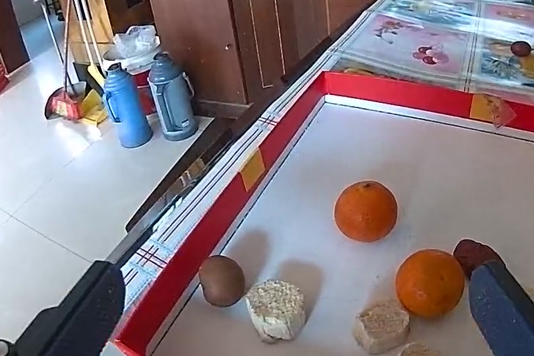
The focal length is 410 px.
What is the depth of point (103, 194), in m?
1.47
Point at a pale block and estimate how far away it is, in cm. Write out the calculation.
Position in the image: (275, 310)
Edge pixels: (249, 315), (305, 306)
Size in pixels = √((305 - 249)² + (315 - 306)²) = 57 px
True size ≈ 2.5 cm
Distance from the camera = focal length · true size / size in pixels = 410 · 2.5 / 57 = 18.0 cm
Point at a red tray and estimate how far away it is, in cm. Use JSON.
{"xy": [193, 263], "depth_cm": 20.5}
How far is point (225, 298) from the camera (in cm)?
18.7
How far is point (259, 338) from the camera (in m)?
0.18
